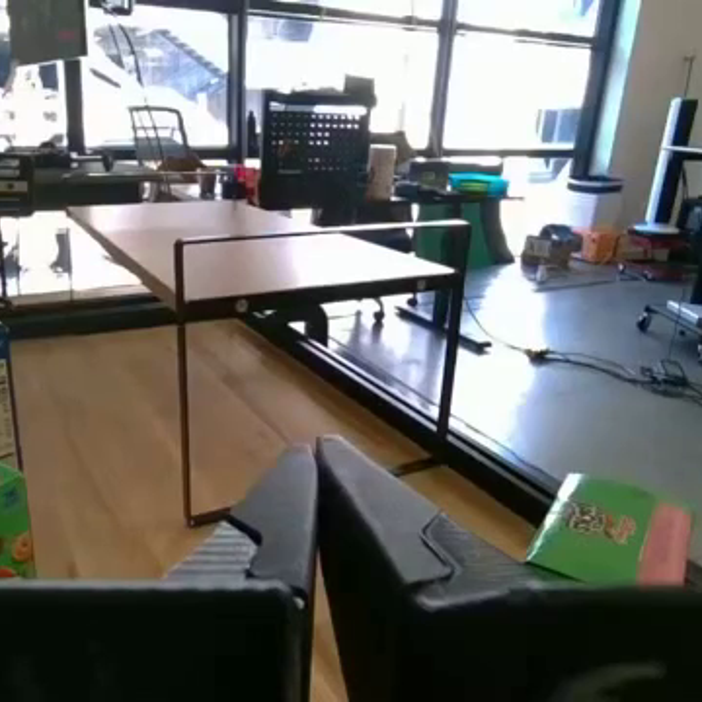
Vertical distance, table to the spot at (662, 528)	12.1 cm
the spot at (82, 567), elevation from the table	0.0 cm
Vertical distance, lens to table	24.8 cm
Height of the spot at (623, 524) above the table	12.1 cm
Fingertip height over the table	19.2 cm
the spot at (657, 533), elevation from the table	12.1 cm
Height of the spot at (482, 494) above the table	0.0 cm
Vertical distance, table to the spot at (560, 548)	12.2 cm
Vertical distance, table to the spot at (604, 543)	12.1 cm
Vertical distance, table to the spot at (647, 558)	12.1 cm
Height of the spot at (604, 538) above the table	12.2 cm
